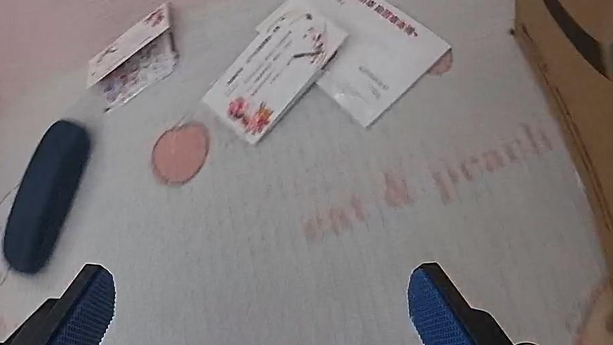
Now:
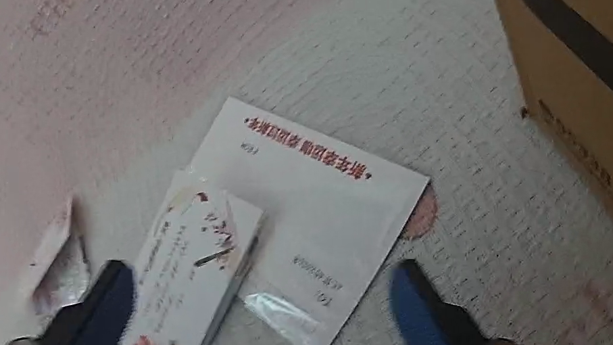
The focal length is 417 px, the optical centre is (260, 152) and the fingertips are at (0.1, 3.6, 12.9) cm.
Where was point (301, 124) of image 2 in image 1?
out of view
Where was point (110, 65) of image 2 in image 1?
out of view
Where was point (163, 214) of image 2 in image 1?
[277, 20]
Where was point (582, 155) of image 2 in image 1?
[536, 57]
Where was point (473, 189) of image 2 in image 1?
[474, 60]
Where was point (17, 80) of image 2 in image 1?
out of view
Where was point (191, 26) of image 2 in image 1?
out of view
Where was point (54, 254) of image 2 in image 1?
[142, 44]
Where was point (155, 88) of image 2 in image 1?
out of view
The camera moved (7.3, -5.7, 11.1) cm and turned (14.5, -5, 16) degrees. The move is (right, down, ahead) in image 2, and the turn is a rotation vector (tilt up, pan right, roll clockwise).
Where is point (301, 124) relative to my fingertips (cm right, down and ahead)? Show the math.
In image 1: out of view, so can't triangulate
Estimated depth ≈ 21.8 cm
Right of the camera = (x - centre x) × depth / focal length = (301 - 260) × 21.8 / 417 = 2.1 cm
Down from the camera = (y - centre y) × depth / focal length = (124 - 152) × 21.8 / 417 = -1.5 cm
From the fingertips = (right, down, depth) - fingertips = (2.1, -1.5, 21.8) - (0.1, 3.6, 12.9) = (2.0, -5.1, 8.9) cm
If I closed now, would that point be between the fingertips? no
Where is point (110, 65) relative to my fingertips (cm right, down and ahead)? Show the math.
In image 1: out of view, so can't triangulate
Estimated depth ≈ 27.9 cm
Right of the camera ≈ -10.7 cm
Down from the camera ≈ -6.2 cm
From the fingertips = (right, down, depth) - fingertips = (-10.7, -6.2, 27.9) - (0.1, 3.6, 12.9) = (-10.8, -9.8, 15.0) cm
If I closed now, would that point be between the fingertips? no
